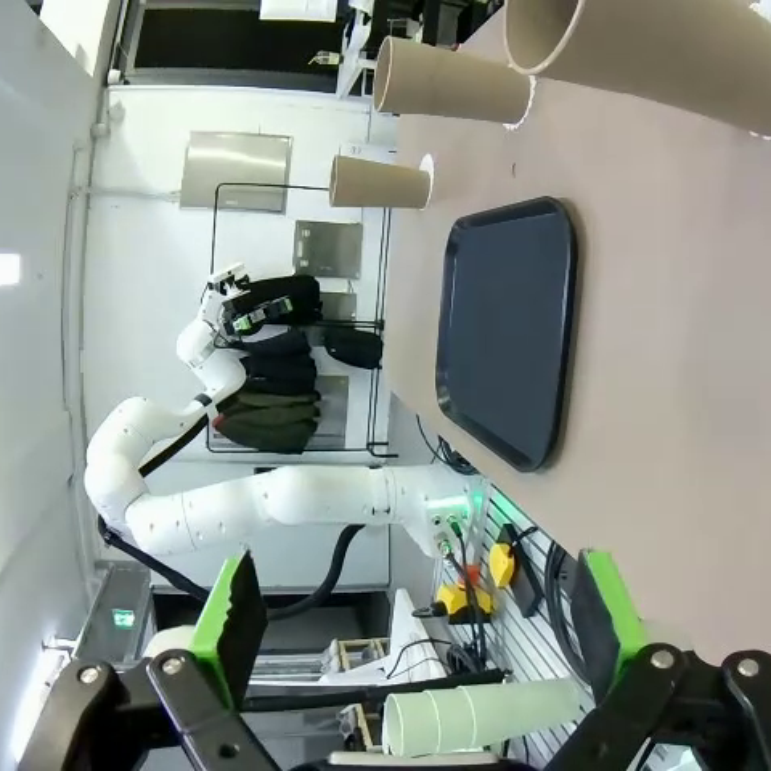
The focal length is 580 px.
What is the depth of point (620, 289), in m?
0.426
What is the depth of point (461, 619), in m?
0.983
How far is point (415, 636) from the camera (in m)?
1.229
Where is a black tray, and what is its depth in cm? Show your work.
Location: (513, 256)
Edges: (495, 451), (516, 205)
Span in the image = sqrt((516 - 495)**2 + (451 - 205)**2) = 247 px
Real span ~ 26.8 cm
Depth = focal length * real span / span in the image = 580 * 26.8 / 247 = 62.9 cm
